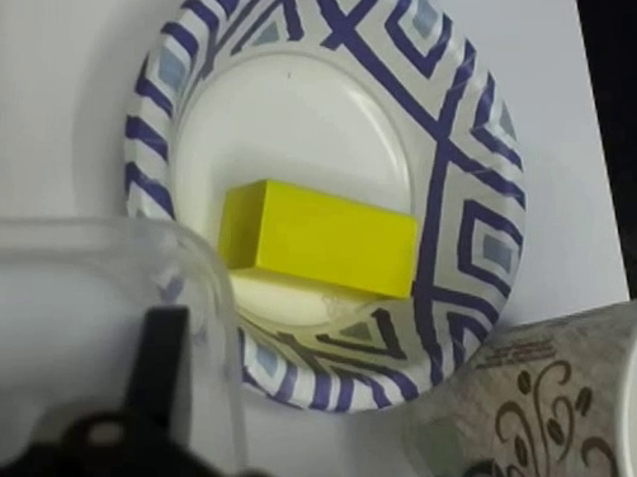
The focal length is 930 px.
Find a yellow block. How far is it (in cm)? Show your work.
Location: (321, 237)
Edges: (222, 220), (415, 253)
Span in pixels = √((415 - 222)² + (253 - 220)²) = 196 px
Actual span ≈ 6.6 cm
Depth = focal length × actual span / span in pixels = 930 × 6.6 / 196 = 31.3 cm
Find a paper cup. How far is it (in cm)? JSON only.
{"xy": [552, 438], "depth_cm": 26.4}
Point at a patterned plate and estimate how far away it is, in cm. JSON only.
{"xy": [321, 6], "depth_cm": 31.8}
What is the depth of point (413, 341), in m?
0.32
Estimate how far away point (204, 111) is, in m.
0.32
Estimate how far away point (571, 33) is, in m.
0.41
